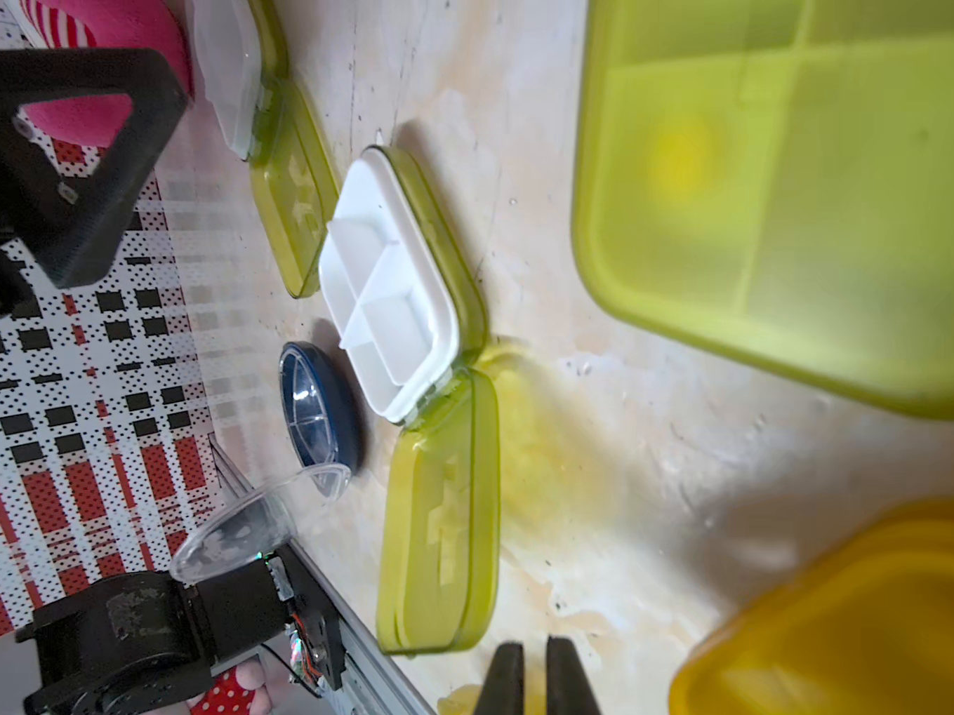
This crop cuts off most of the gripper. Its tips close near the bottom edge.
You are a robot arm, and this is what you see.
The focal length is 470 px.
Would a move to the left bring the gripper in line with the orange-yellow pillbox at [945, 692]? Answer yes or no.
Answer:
No.
